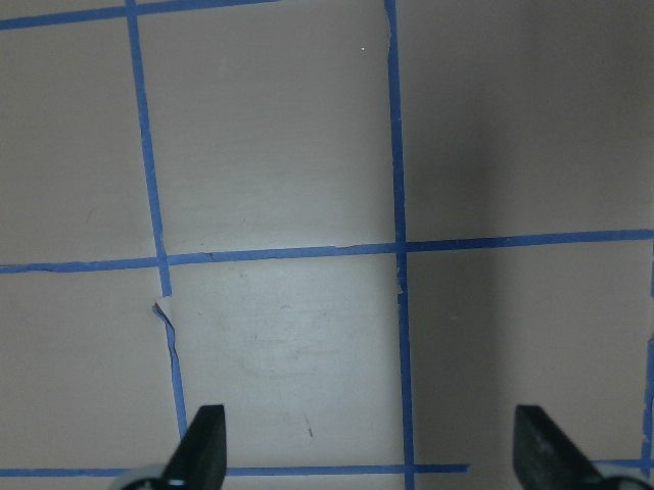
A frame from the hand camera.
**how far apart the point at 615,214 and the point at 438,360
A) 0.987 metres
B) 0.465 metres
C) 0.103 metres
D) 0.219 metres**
D

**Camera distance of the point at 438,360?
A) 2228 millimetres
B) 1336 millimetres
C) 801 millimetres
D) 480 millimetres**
D

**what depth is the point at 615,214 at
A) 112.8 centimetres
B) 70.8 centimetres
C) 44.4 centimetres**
C

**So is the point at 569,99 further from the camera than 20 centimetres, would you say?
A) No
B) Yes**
B

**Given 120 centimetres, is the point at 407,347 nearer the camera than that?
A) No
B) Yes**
B

